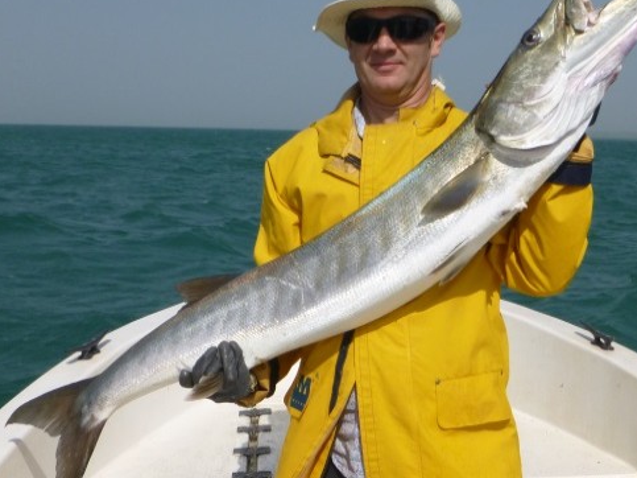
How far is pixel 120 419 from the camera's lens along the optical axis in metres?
4.26

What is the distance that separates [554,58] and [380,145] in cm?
72

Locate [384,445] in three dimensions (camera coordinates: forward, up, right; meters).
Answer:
(2.38, -0.70, 0.23)

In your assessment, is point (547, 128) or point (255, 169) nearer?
point (547, 128)

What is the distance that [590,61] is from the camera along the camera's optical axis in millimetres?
2263

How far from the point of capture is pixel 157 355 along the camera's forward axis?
2.97 metres

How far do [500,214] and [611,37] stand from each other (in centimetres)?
67

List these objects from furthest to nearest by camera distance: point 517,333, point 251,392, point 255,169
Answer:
point 255,169
point 517,333
point 251,392

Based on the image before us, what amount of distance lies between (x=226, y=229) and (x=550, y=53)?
1675 centimetres

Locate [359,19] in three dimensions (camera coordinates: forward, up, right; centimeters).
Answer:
(268, 84, 16)

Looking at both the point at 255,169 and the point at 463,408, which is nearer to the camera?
the point at 463,408

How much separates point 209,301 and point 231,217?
1822cm

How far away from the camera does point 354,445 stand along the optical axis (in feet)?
8.29

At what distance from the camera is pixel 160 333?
3022mm

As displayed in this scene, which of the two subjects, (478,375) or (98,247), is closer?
(478,375)

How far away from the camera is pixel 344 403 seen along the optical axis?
247 cm

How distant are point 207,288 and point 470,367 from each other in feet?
4.21

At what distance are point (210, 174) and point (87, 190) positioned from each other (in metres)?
11.5

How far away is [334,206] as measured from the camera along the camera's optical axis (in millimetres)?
2769

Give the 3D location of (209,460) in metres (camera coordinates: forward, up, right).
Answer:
(4.22, -1.31, -0.64)

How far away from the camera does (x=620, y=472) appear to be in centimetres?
373

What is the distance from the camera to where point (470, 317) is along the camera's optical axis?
2.46 meters

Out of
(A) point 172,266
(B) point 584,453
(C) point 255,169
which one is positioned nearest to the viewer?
(B) point 584,453
